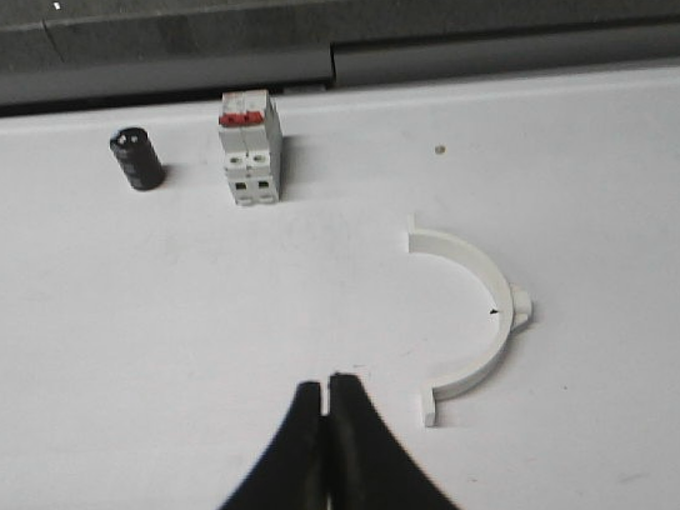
Could you estimate how far the small black cylinder is from the camera? Roughly is fine. The z-distance from the camera to the small black cylinder is 47 centimetres.
Would a 7 centimetres slot accommodate the small black cylinder widthwise? Answer yes or no. yes
What is the real-world size of the small black cylinder at its longest? Roughly is fine. Judging from the image, the small black cylinder is about 5 centimetres long.
